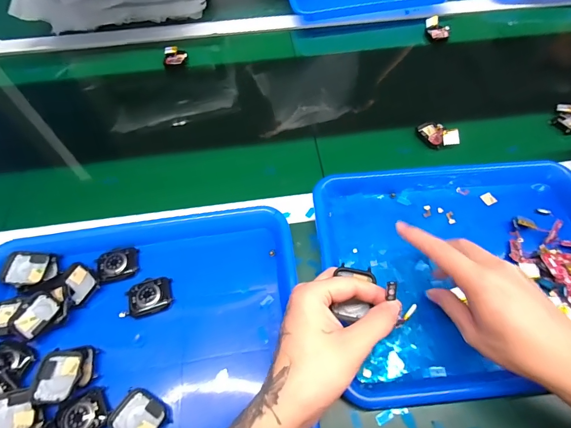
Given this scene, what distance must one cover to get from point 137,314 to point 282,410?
206 mm

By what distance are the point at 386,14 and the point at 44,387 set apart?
78.5 cm

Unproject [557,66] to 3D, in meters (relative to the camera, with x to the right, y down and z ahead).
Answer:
(0.938, -0.509, 1.108)

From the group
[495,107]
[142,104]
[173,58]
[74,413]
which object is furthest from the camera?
[495,107]

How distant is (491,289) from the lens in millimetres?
266

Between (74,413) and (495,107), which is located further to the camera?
(495,107)

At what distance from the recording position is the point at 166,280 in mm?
387

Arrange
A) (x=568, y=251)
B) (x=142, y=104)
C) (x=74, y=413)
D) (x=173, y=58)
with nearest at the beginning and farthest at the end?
1. (x=74, y=413)
2. (x=568, y=251)
3. (x=173, y=58)
4. (x=142, y=104)

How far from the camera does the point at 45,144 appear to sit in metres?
0.79

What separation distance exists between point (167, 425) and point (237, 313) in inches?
4.38

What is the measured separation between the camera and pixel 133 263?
1.322 ft

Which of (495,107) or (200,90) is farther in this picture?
(495,107)

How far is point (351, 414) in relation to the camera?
1.066 feet

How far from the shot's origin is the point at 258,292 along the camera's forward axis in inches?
14.98

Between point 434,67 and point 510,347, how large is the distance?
1.41 m

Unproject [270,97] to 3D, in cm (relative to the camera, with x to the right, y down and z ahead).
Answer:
(-4.1, -33.7, 96.5)

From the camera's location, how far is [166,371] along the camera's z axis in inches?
13.57

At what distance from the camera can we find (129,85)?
0.64 m

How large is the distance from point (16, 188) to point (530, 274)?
817 millimetres

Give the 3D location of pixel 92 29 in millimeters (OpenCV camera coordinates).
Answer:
(-368, -356, 654)

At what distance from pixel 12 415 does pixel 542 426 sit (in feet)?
1.60

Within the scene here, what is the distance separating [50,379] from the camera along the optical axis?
1.097 ft
